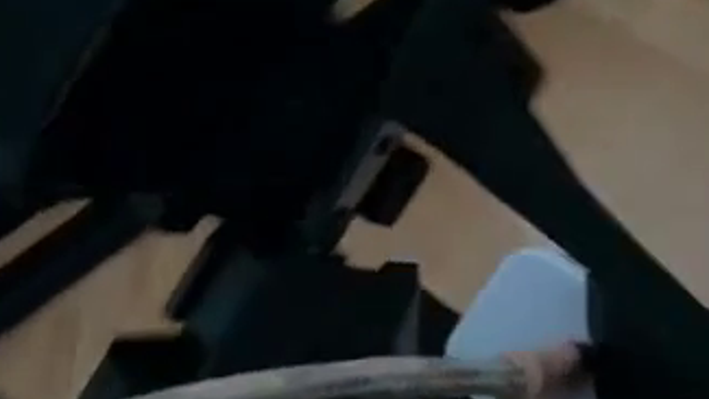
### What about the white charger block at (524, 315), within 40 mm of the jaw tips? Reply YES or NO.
YES.

